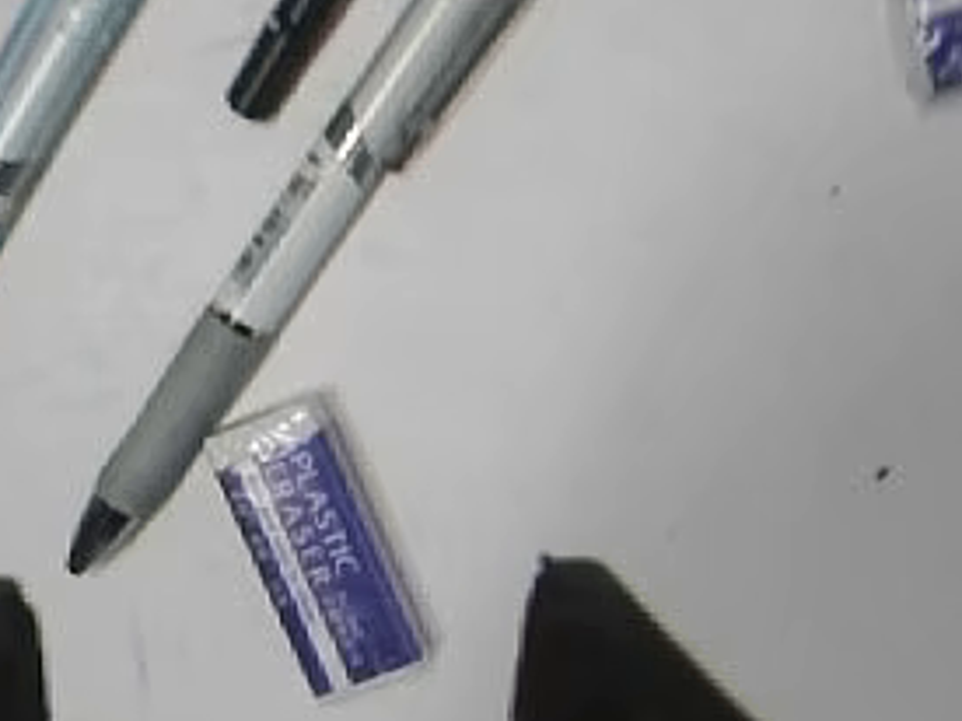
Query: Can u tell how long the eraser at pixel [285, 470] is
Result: 4.6 centimetres
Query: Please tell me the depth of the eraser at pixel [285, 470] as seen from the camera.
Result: 27.7 centimetres
